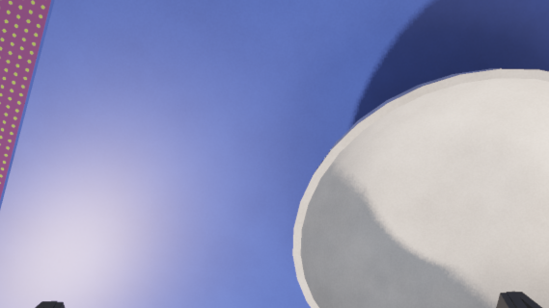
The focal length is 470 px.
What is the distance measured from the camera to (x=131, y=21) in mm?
184

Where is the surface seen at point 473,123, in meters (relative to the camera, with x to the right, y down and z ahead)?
(0.082, -0.012, 0.192)

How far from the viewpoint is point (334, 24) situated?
18.1cm

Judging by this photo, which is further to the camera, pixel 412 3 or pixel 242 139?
pixel 242 139

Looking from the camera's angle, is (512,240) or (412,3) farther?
(512,240)

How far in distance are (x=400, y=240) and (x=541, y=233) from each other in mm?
62

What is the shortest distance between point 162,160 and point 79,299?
9.9 centimetres

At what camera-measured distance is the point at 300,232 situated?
0.178 m

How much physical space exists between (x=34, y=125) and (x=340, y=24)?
138mm

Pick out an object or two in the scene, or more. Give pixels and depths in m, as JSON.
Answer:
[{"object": "bowl", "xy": [450, 206], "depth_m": 0.210}]

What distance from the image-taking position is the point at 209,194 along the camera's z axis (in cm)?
21.7

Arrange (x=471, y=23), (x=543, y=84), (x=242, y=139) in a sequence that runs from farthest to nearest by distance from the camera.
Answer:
(x=242, y=139), (x=471, y=23), (x=543, y=84)

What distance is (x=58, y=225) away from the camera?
0.747ft

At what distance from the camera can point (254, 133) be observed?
0.665 ft

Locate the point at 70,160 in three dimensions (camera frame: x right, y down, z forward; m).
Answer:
(-0.092, 0.003, 0.212)

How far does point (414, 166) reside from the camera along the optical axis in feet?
0.663

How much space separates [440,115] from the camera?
188mm

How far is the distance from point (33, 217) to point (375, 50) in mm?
177
